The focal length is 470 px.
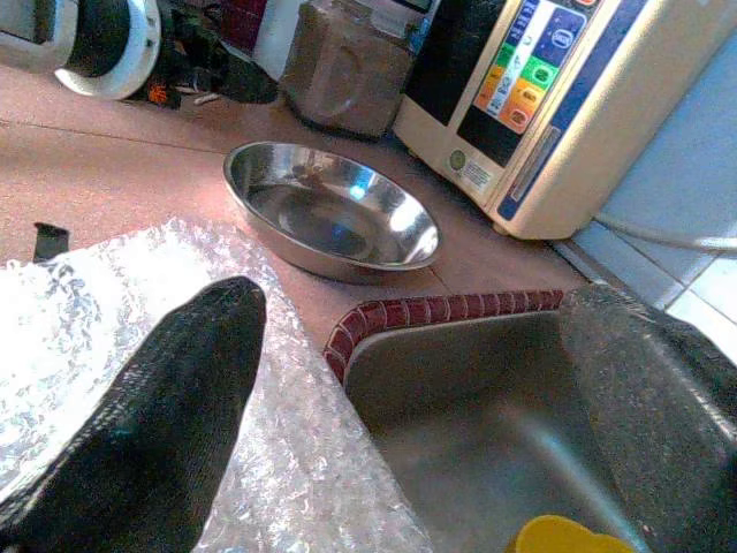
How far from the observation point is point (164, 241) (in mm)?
208

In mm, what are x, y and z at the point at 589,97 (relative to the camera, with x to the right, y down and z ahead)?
(170, -133, 353)

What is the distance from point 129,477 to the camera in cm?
5.5

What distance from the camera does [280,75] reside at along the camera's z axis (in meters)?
0.563

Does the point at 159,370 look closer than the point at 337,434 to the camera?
Yes

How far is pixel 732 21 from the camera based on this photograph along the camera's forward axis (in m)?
0.369

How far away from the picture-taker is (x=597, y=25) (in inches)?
13.63

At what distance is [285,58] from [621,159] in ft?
1.265

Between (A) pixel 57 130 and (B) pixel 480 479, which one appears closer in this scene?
(A) pixel 57 130

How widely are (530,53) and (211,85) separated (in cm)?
26.0

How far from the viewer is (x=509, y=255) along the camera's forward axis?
430 mm

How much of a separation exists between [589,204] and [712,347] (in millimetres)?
414

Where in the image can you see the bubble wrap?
(105, 301)

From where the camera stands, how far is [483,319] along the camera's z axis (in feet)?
1.159

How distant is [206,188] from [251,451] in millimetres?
223

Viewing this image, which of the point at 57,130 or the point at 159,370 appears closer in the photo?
the point at 159,370

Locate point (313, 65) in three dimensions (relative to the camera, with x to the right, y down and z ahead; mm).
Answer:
(-54, -207, 465)

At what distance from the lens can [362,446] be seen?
165mm
